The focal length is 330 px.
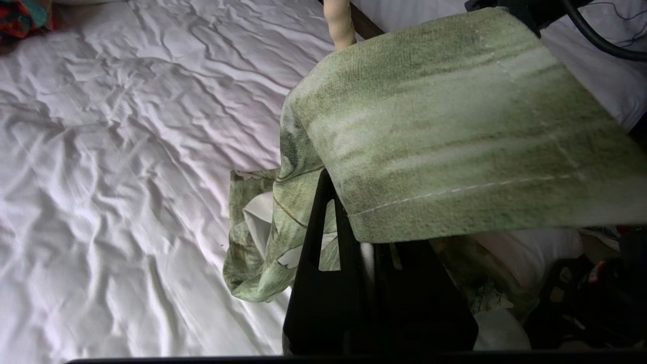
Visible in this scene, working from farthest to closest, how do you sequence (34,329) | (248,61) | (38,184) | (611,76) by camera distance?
(611,76) → (248,61) → (38,184) → (34,329)

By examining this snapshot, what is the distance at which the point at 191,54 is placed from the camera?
0.697 m

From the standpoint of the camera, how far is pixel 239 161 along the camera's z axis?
56.5cm

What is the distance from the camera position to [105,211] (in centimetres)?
47.5

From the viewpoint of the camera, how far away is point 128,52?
67.6 cm

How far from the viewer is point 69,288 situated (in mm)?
412

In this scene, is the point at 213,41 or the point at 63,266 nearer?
the point at 63,266

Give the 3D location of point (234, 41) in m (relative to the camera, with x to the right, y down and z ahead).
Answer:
(-0.202, -0.334, 0.742)

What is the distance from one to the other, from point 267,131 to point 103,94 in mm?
310

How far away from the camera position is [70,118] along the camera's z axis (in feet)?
1.845

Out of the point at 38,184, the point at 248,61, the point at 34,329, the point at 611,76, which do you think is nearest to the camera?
the point at 34,329

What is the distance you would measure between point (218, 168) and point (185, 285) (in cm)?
19.8

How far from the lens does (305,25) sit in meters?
0.823

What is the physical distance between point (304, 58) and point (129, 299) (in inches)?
22.97

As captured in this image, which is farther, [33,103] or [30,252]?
[33,103]

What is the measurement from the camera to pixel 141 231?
0.470m

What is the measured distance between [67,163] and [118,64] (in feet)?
0.830

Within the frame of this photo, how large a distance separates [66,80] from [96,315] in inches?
17.96

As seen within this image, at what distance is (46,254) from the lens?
0.433m

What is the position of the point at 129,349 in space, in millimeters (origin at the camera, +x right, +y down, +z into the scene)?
(-232, 192, 390)

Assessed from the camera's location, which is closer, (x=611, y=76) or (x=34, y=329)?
(x=34, y=329)

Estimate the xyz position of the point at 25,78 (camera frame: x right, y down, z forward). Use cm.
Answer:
(-54.3, -20.1, 59.2)

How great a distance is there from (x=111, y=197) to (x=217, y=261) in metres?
0.189
